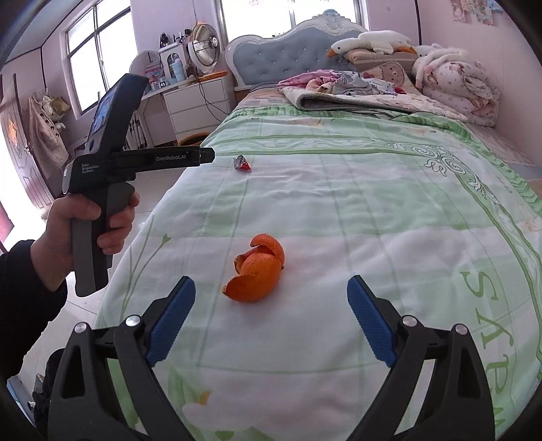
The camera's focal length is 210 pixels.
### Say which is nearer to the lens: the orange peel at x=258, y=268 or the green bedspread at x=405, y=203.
the orange peel

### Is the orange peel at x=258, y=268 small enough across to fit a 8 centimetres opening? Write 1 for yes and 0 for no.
1

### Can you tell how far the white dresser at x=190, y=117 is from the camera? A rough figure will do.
approximately 1.61 metres

